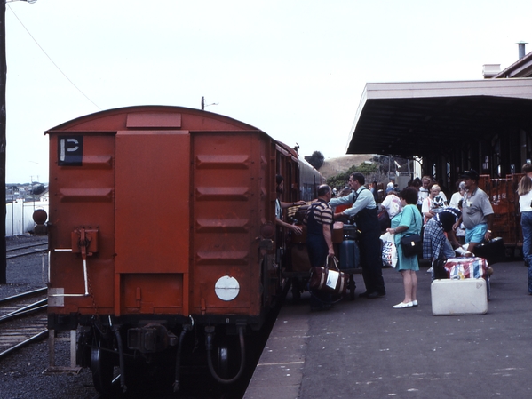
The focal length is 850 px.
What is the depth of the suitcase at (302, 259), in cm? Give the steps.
Opposite edges: (299, 244), (301, 272)
True span: about 39.4 cm
Span in the image = sqrt((301 - 299)^2 + (272 - 244)^2) = 28 px
Depth = focal length * true span / span in the image = 850 * 39.4 / 28 = 1196.1 cm
